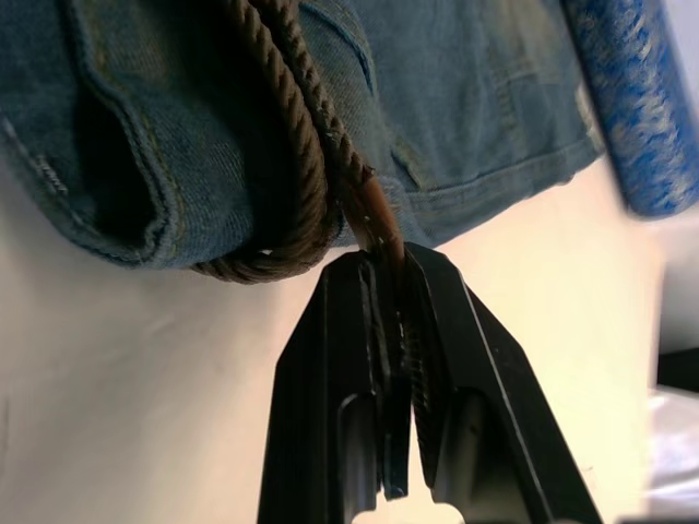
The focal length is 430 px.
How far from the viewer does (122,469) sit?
9.3 centimetres

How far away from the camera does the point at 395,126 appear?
7.16 inches

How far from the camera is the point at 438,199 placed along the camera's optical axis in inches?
7.80

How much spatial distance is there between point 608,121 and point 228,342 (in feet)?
1.73

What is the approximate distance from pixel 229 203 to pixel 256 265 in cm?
1.8

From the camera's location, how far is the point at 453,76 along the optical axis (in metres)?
0.23

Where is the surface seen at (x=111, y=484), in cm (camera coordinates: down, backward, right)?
(4.7, -9.1, -4.9)

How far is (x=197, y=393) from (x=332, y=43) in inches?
4.24

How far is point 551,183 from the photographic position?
296 millimetres

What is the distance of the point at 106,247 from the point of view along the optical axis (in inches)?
3.29

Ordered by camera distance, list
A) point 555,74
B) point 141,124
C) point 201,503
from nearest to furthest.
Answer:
point 141,124 → point 201,503 → point 555,74

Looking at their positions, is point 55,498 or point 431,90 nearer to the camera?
point 55,498

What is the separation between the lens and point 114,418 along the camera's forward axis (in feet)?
0.31

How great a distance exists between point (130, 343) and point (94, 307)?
0.45 inches

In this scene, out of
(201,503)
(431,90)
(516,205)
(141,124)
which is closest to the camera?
(141,124)

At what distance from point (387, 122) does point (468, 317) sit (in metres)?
0.13

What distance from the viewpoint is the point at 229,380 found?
11.2cm

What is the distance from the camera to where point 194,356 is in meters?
0.11

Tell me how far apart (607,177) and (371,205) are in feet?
1.69

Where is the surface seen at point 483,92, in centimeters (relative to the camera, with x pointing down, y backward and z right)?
(-9.9, -25.1, 8.0)

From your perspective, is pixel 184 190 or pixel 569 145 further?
pixel 569 145

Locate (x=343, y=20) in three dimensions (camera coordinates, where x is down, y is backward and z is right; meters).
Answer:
(-0.078, -0.139, -0.001)

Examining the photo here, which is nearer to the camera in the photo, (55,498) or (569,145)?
(55,498)
